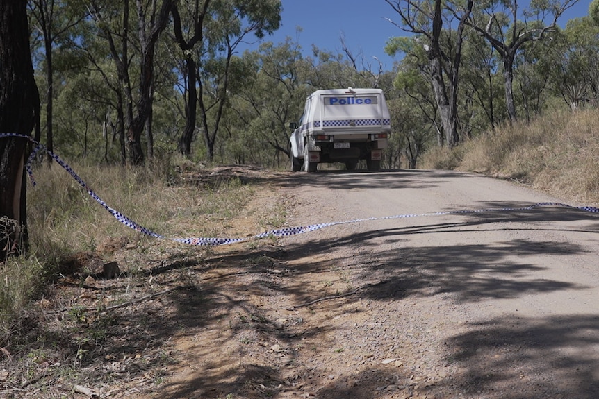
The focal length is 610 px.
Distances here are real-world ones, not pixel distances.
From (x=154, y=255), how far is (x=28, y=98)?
229cm

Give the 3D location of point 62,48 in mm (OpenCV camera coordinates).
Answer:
(-9979, -6341, 25531)

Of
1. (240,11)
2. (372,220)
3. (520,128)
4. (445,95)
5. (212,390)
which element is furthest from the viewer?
(240,11)

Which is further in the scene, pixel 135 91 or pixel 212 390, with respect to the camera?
pixel 135 91

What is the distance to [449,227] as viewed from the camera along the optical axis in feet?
25.3

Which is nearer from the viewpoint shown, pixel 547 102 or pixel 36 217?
pixel 36 217

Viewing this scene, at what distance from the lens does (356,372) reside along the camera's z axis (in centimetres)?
404

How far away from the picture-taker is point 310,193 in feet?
39.9

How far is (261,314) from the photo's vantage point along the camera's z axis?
530 centimetres

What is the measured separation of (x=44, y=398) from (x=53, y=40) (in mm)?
22796

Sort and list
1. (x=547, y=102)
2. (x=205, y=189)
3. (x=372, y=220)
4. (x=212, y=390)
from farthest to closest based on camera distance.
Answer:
(x=547, y=102), (x=205, y=189), (x=372, y=220), (x=212, y=390)

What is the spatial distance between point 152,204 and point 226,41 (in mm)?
24485

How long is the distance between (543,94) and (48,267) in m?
46.9

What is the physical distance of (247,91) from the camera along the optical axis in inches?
1909

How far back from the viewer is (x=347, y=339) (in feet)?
15.0

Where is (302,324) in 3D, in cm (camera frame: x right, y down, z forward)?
(3, 104, 507)

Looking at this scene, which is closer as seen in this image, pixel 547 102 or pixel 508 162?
pixel 508 162

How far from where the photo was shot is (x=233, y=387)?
391 cm

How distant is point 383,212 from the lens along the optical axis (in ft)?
30.5

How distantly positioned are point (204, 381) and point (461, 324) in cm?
185

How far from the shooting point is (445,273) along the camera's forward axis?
221 inches

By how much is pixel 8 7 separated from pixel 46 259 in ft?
8.91

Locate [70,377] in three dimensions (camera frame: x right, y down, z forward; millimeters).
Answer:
(-1597, 1245, 4234)
